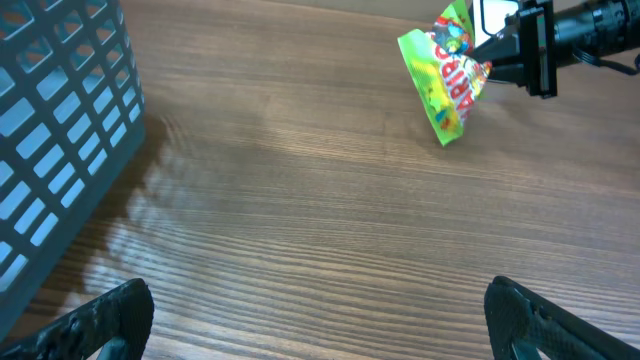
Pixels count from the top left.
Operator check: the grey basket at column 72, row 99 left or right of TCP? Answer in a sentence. The answer is left.
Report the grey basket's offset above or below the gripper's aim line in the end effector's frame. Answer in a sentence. Moving 0.019m up aligns it.
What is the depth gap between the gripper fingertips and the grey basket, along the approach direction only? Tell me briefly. Estimated 0.180m.
